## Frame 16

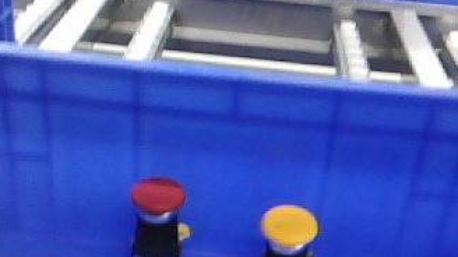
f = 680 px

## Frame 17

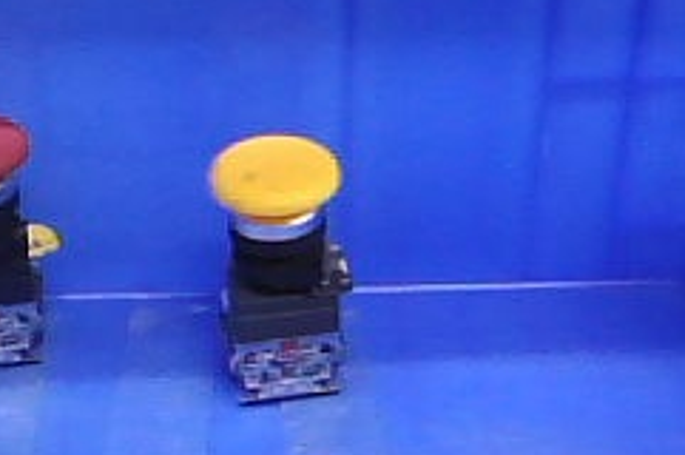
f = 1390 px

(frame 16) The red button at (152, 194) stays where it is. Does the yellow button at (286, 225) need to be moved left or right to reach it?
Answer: left
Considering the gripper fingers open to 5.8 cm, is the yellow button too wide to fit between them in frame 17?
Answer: no
